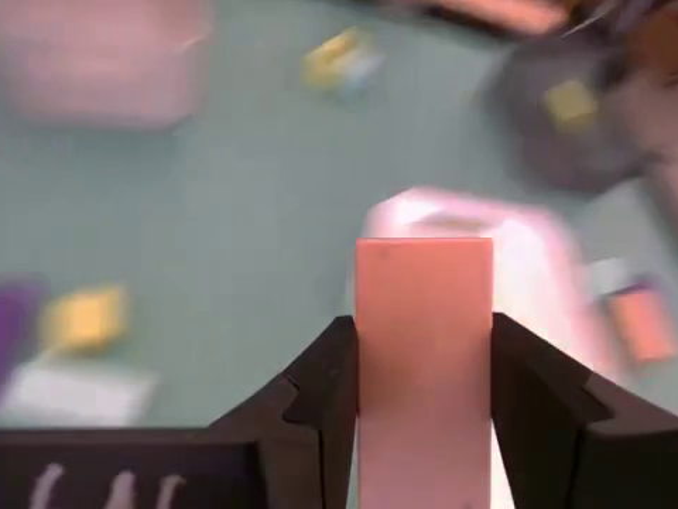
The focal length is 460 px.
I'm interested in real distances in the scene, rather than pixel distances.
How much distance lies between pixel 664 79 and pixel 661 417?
3739 mm

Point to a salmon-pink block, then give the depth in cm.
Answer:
(423,332), 9.4 cm

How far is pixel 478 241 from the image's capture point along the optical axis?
9.4 centimetres

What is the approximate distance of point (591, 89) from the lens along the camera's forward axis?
1.834ft

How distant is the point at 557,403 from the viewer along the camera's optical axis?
64 millimetres

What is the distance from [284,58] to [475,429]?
44.8 centimetres

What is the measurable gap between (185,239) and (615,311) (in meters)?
0.363

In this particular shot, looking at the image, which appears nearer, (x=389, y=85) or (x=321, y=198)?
(x=321, y=198)

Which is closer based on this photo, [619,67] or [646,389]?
[646,389]

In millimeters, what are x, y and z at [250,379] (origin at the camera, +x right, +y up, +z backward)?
(-54, -77, -284)

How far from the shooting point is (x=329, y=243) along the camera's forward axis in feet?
1.177

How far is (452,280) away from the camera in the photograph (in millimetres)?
93

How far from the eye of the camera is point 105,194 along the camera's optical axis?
0.325 meters

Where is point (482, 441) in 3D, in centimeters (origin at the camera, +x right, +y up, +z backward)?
(3.1, -4.0, -9.6)

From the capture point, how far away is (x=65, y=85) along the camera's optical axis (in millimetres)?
318

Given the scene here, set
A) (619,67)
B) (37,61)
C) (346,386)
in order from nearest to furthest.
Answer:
(346,386), (37,61), (619,67)

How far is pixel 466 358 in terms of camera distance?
0.308 ft

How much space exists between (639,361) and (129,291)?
39.4 centimetres
